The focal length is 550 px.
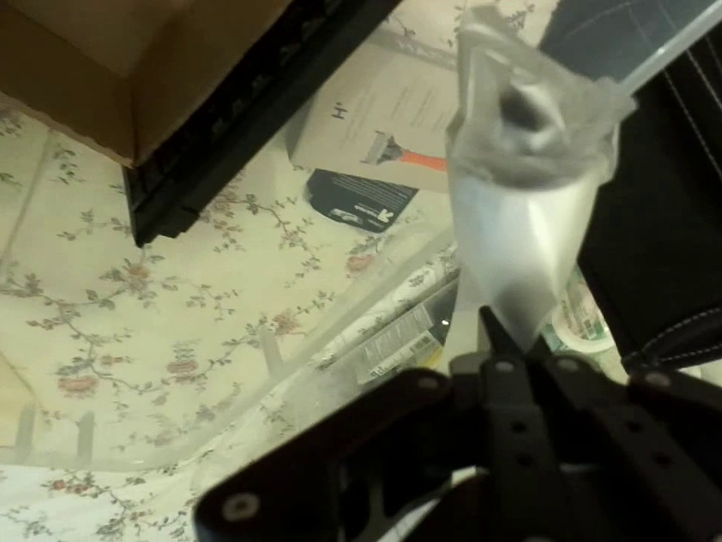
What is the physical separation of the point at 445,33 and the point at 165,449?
0.621m

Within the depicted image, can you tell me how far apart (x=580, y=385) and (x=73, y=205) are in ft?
1.525

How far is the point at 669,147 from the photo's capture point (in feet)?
1.349

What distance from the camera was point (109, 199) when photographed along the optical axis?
482mm

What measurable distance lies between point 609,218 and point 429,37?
0.662ft

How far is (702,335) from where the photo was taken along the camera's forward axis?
1.188ft

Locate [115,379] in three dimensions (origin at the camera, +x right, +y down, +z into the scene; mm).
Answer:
(-270, 120, 637)

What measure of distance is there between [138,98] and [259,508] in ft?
1.217

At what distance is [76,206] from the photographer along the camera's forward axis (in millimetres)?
479

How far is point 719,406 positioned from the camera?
0.104m

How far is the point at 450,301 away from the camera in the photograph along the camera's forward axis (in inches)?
27.25

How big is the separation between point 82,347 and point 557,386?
1.897 feet

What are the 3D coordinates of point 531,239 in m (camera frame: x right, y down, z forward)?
(0.047, -0.009, 0.150)

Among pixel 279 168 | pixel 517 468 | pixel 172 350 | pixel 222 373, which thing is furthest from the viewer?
pixel 222 373

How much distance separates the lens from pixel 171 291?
574 millimetres

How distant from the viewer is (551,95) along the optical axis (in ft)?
0.491

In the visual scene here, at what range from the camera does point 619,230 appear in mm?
411

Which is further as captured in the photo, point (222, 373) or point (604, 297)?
point (222, 373)

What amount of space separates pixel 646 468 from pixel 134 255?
515 millimetres

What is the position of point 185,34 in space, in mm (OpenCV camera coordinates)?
(-115, -157, 379)

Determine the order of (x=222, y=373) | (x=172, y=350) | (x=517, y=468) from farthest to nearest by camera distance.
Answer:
1. (x=222, y=373)
2. (x=172, y=350)
3. (x=517, y=468)

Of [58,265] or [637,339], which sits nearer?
[637,339]

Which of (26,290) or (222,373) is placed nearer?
(26,290)
